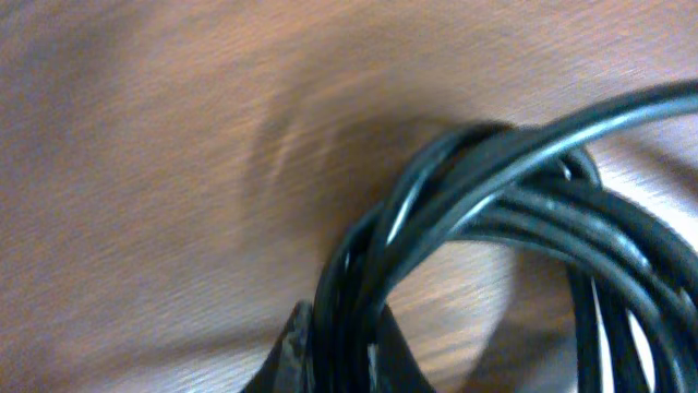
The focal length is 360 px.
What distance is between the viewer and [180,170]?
4.22 inches

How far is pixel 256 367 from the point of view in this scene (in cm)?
11.0

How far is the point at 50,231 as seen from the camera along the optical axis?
0.110m

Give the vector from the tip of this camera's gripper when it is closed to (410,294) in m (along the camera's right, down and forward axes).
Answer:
(0.019, -0.004, 0.012)

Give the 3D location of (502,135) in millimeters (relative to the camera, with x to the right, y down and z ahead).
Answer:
(40, -16, 93)

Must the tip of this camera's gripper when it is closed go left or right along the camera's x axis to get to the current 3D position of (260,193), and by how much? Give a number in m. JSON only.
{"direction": "left", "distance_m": 0.026}

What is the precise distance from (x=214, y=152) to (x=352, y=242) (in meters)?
0.050

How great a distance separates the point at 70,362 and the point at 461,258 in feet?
0.421

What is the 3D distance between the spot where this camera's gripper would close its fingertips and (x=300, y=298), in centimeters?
2.0

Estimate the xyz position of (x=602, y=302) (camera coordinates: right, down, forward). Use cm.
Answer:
(7.1, 3.0, 9.8)

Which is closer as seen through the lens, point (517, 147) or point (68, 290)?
point (517, 147)

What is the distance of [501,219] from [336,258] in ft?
0.148

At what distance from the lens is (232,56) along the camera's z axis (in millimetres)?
104

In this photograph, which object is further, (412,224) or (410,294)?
(410,294)

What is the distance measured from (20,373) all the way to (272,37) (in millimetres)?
133

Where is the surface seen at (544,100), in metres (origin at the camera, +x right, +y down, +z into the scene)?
(0.057, -0.028, 0.102)

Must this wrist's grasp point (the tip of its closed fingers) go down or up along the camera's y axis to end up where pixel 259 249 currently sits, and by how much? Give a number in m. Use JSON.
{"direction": "up", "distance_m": 0.018}

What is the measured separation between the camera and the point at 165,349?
0.111 metres

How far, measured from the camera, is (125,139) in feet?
0.352

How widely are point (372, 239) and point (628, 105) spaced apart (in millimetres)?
70

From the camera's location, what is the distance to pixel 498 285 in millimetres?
106

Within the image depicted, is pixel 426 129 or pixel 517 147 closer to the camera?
pixel 517 147

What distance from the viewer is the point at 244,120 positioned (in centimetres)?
10.6

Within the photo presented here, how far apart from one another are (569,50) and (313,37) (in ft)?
0.243

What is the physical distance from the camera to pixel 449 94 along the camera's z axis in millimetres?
103
